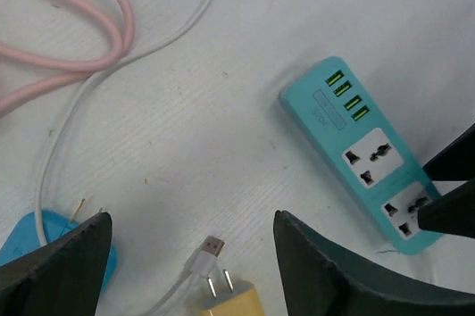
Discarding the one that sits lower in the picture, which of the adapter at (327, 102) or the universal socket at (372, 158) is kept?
the adapter
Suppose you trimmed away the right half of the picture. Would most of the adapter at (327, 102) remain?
no
